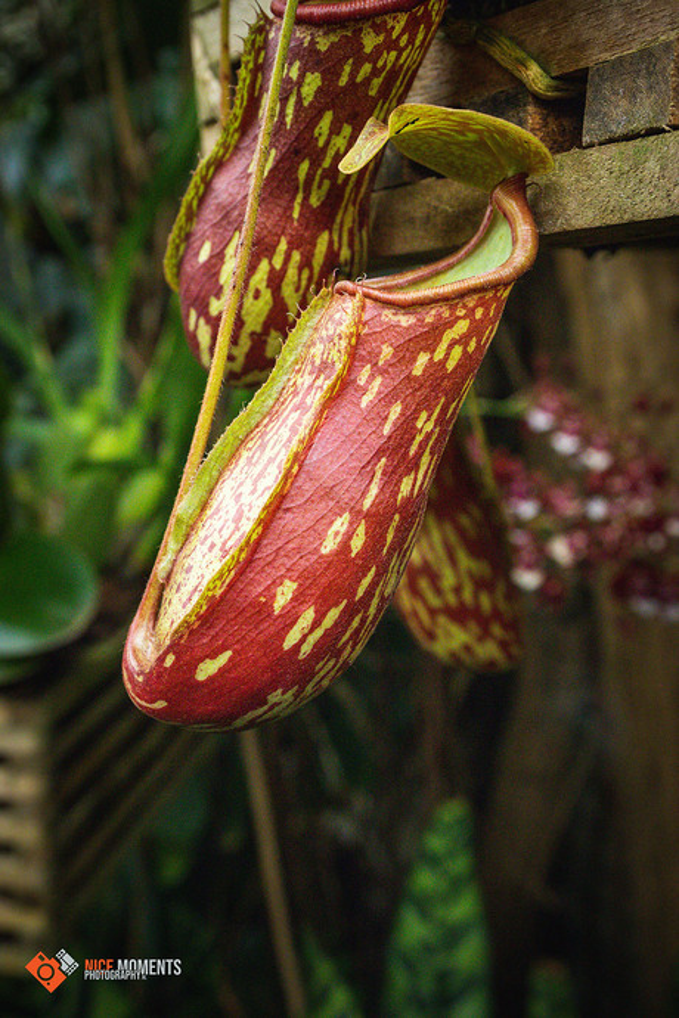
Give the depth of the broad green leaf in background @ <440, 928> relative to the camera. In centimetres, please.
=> 46.4
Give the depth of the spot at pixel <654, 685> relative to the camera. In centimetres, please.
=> 52.9
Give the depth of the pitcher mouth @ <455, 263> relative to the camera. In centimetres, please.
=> 25.1
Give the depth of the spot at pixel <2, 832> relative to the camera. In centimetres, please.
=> 41.2
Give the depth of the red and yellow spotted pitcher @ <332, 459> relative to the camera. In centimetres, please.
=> 21.9
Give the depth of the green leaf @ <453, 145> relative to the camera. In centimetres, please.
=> 23.5
